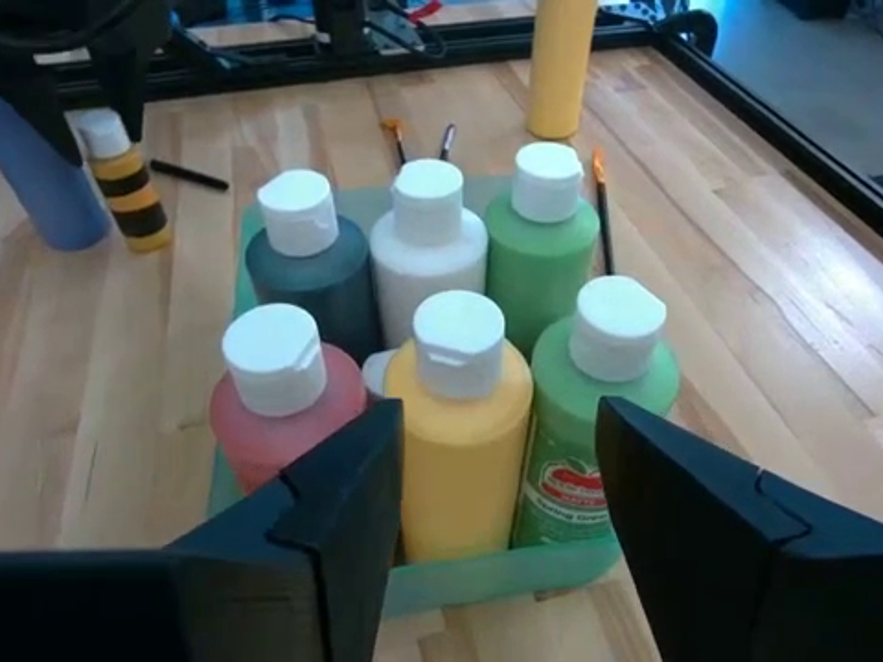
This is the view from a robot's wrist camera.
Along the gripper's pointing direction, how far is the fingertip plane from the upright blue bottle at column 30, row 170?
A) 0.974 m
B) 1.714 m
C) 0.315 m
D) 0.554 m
C
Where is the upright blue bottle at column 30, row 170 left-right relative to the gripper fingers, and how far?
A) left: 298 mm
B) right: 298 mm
A
